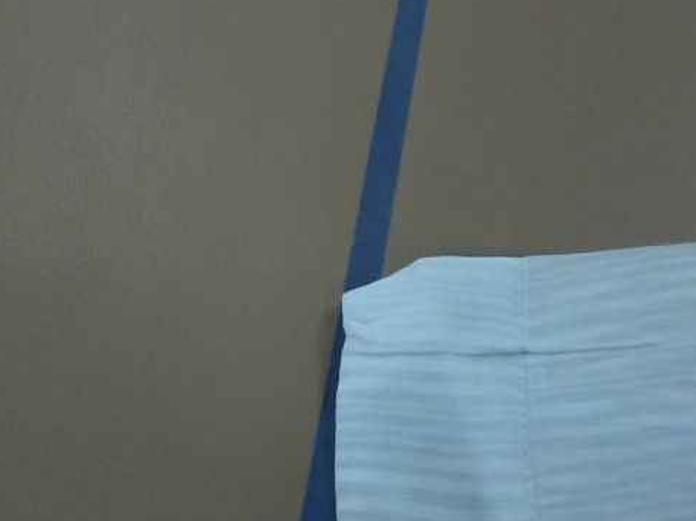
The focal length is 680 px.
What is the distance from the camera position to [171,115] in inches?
8.60

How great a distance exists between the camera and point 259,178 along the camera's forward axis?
0.207 meters

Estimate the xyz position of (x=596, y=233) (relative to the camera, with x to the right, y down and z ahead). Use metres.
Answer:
(0.070, -0.008, 0.192)

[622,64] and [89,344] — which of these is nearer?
[89,344]

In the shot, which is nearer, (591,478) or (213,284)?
(591,478)

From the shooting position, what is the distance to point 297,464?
0.172 metres

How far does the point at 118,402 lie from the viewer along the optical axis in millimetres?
182

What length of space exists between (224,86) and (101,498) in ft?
0.424

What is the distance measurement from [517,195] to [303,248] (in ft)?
0.212

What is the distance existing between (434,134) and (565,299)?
0.211 ft

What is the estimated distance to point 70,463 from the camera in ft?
0.577

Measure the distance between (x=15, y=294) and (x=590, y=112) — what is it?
0.181 meters

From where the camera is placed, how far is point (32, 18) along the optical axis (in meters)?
0.240

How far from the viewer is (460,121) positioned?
210 mm

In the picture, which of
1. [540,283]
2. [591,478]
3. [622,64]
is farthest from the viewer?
[622,64]

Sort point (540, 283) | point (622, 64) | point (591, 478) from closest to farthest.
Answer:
point (591, 478) < point (540, 283) < point (622, 64)

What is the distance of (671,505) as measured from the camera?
0.161m

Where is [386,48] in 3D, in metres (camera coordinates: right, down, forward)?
(0.013, -0.071, 0.224)

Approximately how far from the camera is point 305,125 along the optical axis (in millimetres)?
213

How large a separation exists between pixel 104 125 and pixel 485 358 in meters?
0.140

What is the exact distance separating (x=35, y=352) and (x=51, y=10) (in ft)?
0.422

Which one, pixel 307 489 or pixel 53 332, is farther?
pixel 53 332

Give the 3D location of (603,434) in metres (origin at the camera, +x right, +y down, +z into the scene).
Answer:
(0.063, 0.043, 0.168)
